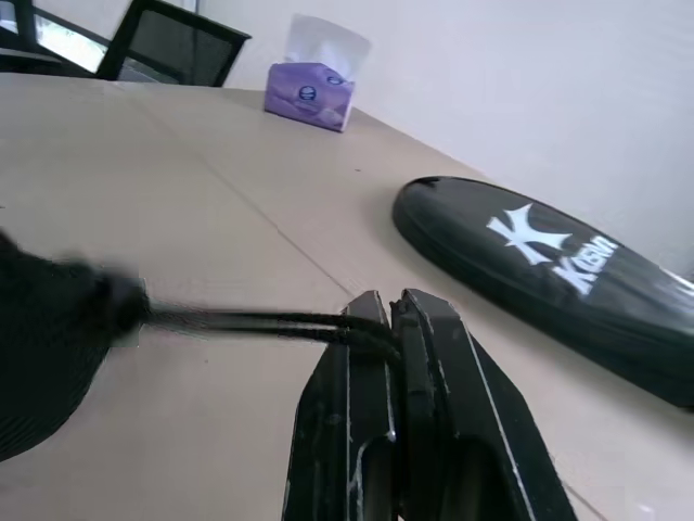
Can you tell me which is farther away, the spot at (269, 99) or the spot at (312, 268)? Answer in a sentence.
I think the spot at (269, 99).
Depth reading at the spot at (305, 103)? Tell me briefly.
Around 56.7 centimetres.
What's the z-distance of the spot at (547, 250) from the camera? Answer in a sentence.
It's roughly 34.8 centimetres from the lens.
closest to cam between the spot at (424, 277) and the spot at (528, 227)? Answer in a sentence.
The spot at (424, 277) is in front.
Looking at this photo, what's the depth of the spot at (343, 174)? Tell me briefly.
46.5 centimetres, roughly.
